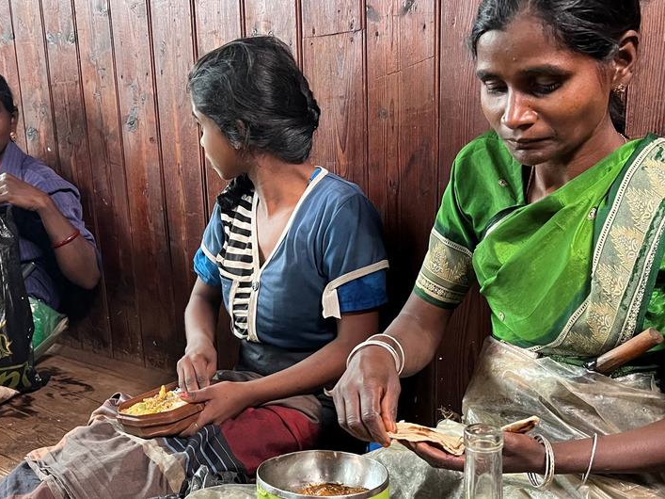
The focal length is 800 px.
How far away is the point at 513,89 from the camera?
1.19 metres

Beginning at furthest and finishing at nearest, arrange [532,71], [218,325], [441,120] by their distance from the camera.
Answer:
1. [218,325]
2. [441,120]
3. [532,71]

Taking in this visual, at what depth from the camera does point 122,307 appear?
280 cm

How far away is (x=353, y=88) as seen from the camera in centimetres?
197

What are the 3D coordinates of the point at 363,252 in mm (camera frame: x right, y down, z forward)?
(67, 7, 1752)

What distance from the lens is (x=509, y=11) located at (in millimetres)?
1175

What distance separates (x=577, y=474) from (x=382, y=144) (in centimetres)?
97

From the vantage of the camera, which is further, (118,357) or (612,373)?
(118,357)

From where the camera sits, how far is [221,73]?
1.73 m

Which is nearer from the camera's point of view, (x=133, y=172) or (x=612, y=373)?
(x=612, y=373)

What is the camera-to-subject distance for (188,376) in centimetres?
177

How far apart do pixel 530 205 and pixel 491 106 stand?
0.56 ft

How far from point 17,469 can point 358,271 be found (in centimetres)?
81

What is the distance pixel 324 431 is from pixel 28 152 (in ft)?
6.03

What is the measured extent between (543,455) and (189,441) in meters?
0.73

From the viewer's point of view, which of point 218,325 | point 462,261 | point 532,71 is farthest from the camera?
point 218,325

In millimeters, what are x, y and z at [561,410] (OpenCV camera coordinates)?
(358, 254, 1280)

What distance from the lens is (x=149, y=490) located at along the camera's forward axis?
1489 millimetres

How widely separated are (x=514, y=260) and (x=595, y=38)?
360 millimetres

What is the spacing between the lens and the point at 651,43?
149 centimetres

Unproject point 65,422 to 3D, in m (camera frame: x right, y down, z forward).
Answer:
(-0.78, 0.51, 2.29)

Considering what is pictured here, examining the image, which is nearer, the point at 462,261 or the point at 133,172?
the point at 462,261

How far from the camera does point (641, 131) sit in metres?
1.55
